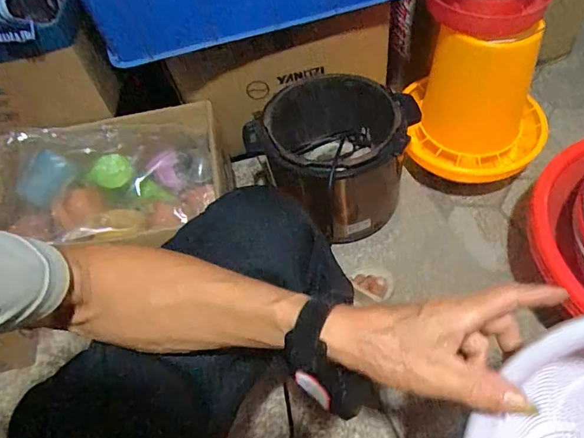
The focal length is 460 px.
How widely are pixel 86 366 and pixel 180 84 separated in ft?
1.994

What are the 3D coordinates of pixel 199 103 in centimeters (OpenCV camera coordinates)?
(-18.9, -24.2, 98.5)

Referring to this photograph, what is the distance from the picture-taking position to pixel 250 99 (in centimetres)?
99.7

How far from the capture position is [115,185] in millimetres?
956

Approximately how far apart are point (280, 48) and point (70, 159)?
45.8 cm

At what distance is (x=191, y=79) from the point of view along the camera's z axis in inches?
36.84

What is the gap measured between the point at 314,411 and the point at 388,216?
39.7 centimetres

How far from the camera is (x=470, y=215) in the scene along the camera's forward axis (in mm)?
1030

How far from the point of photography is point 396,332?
1.062 ft

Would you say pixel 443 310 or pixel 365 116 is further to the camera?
pixel 365 116

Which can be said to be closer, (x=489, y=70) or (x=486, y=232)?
(x=489, y=70)

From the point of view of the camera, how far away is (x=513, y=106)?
90.6 centimetres

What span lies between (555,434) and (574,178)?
2.055 ft

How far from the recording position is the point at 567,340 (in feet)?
0.903

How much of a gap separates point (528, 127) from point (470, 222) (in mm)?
260

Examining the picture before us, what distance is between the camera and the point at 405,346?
0.319 metres

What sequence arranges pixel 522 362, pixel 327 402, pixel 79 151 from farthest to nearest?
pixel 79 151 → pixel 327 402 → pixel 522 362

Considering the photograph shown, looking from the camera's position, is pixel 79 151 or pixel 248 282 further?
pixel 79 151

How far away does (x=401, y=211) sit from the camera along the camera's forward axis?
3.254ft

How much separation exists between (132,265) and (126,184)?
60.9 cm

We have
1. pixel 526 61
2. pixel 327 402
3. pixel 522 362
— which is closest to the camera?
pixel 522 362

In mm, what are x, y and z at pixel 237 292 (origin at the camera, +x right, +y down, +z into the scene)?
(-41, 58, 379)

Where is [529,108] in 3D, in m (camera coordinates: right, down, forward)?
(0.551, -0.256, 0.990)
